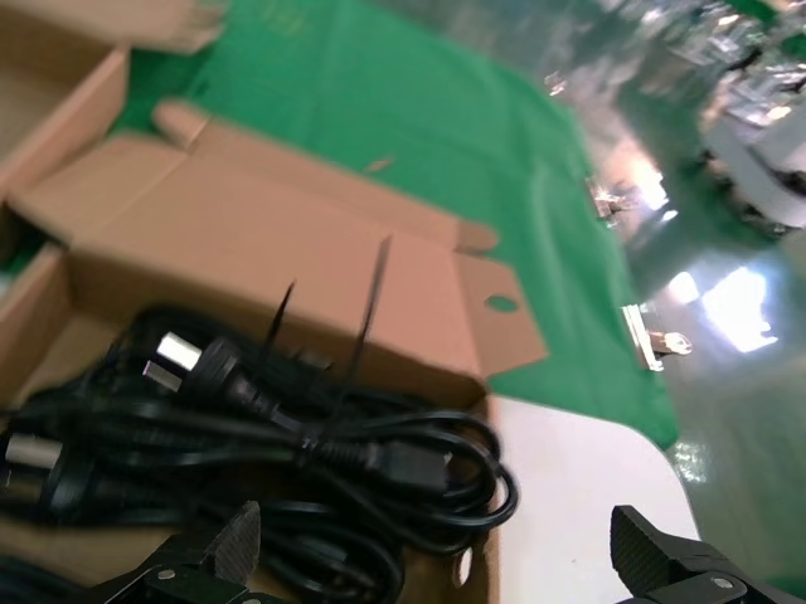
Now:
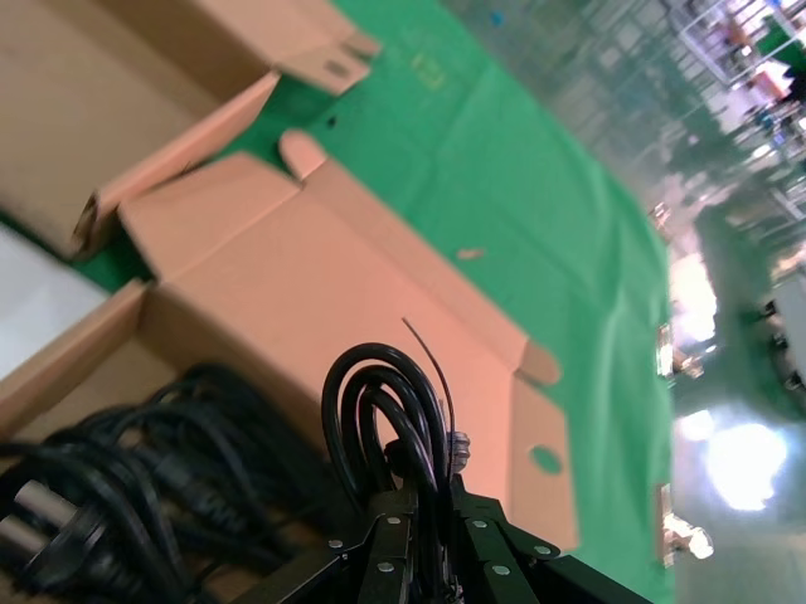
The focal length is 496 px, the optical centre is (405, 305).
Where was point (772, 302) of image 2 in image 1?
[708, 150]
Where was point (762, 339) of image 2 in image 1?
[708, 186]
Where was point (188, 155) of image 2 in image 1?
[63, 140]
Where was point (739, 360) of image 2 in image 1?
[696, 213]
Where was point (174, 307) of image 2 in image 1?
[97, 264]
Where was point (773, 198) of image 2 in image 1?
[674, 54]
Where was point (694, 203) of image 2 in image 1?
[607, 87]
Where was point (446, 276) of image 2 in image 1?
[361, 187]
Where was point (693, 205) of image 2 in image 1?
[606, 90]
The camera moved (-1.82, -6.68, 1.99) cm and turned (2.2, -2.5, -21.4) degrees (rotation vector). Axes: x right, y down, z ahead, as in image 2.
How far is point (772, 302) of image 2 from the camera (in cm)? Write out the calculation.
Same point in image 1: (708, 150)
Lens distortion: small
Corrected for the turn = (708, 150) rotated by (-2.2, 2.5, 21.4) degrees = (769, 293)
Shift in y = 293 - 302 = -9 px, too small to triangulate
Depth ≈ 332.7 cm
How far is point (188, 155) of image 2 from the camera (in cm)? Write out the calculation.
Same point in image 1: (63, 140)
Lens distortion: small
Corrected for the turn = (63, 140) rotated by (-2.2, 2.5, 21.4) degrees = (175, 60)
Shift in y = 60 - 155 = -95 px
Pixels from centre = 60 - 305 = -245 px
Depth = (focal length * move down - pixels from centre * move ahead) / shift = (496 * (-6.68) - (-245) * 1.99) / (-95) = (-3313.28 - (-487.55)) / (-95) = -2825.73 / (-95) = 29.7 cm
